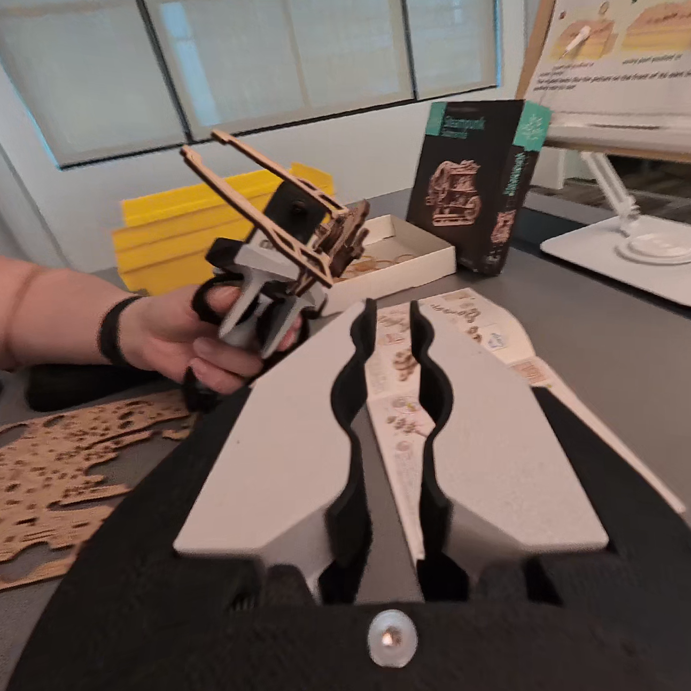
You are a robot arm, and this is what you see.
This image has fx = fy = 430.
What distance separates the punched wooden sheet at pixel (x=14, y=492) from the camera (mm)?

336 mm

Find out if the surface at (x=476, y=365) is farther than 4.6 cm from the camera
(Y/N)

Y

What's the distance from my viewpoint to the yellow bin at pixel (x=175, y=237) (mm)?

562 mm

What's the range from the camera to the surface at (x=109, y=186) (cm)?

267.3 cm

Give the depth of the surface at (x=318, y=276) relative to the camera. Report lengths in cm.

19.8 cm

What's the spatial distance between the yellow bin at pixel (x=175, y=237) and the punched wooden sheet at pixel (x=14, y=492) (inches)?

12.9 in

